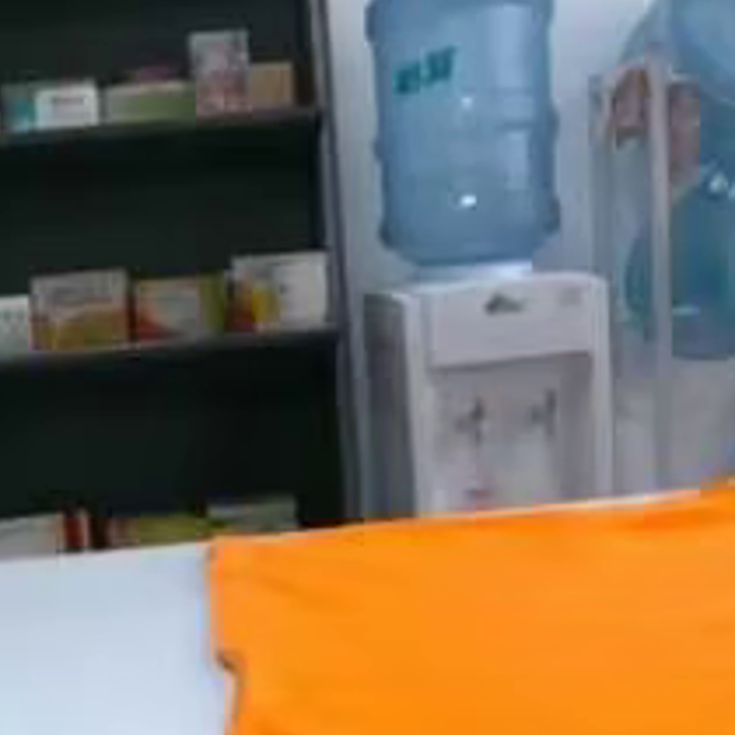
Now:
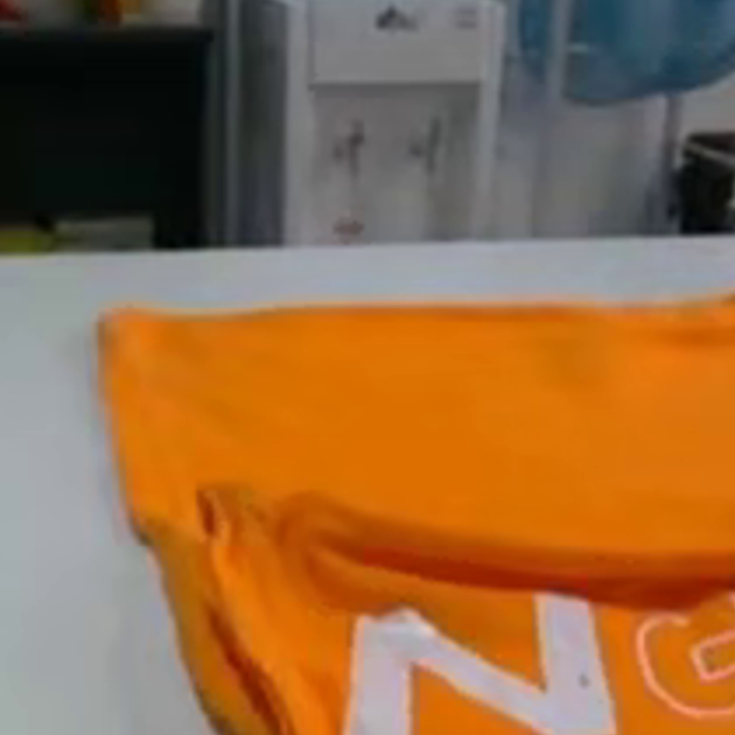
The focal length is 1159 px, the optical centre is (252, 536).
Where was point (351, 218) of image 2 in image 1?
[480, 485]
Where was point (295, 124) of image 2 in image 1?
[418, 404]
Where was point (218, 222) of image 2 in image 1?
[355, 499]
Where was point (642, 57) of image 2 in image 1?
out of view
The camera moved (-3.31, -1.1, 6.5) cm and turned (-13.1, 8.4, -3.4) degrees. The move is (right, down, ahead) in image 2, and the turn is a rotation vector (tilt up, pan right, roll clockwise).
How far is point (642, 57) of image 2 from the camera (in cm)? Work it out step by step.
Same point in image 1: out of view, so can't triangulate
Depth ≈ 149.8 cm
